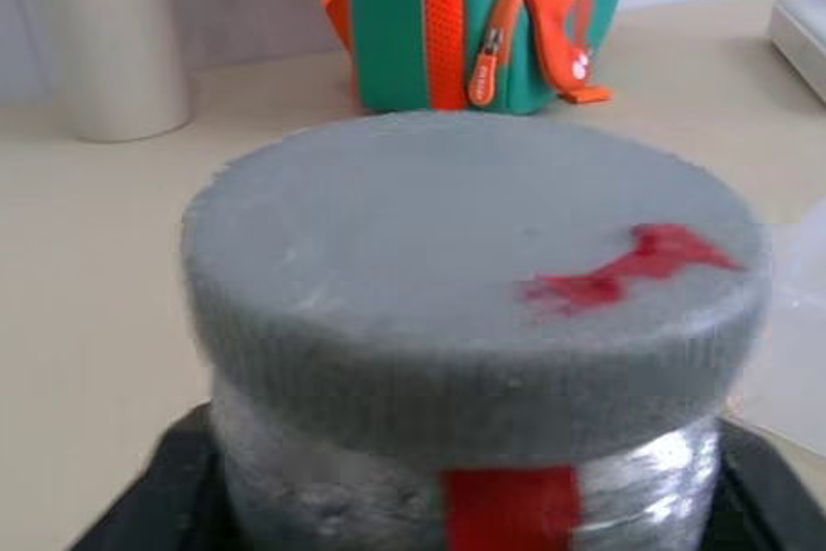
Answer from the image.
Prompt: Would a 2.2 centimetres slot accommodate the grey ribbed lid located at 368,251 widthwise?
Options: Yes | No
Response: No

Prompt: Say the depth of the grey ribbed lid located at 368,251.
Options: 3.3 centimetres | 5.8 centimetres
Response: 5.8 centimetres

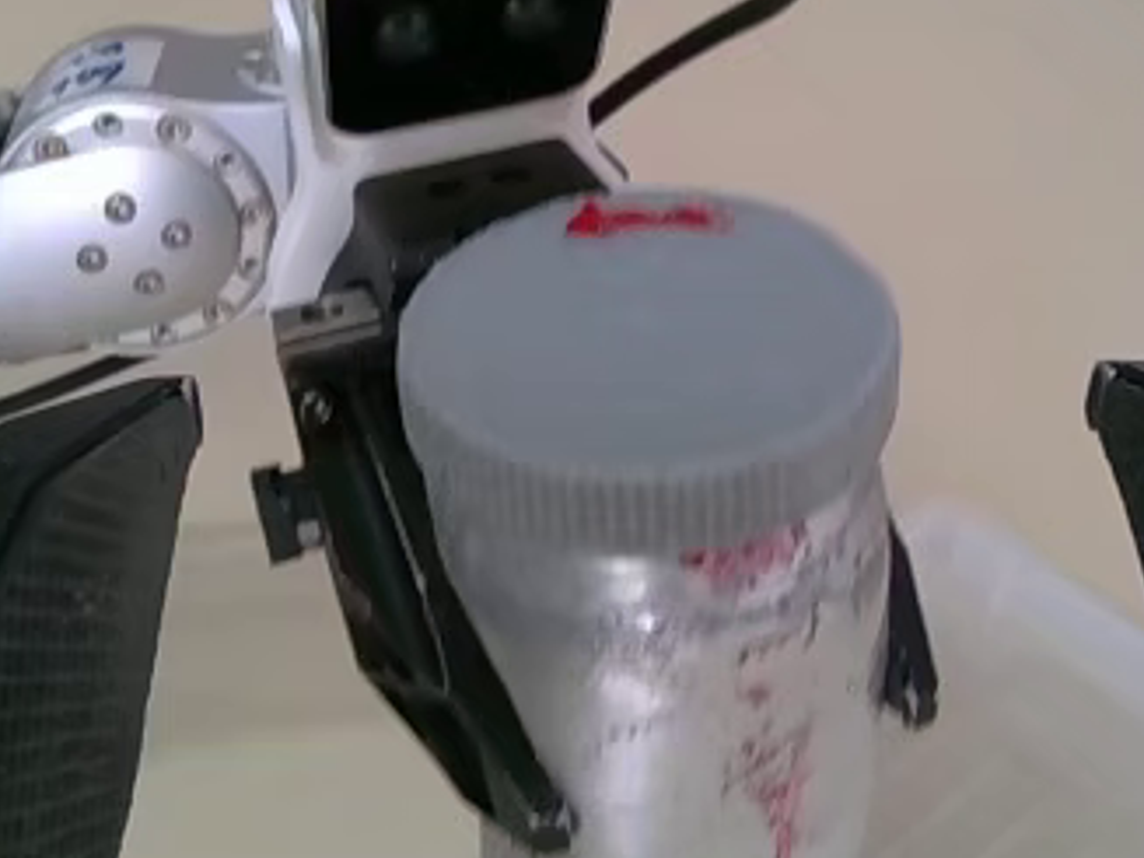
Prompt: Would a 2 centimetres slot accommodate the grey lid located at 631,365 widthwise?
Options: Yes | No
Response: No

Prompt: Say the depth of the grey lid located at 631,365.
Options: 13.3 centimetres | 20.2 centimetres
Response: 13.3 centimetres

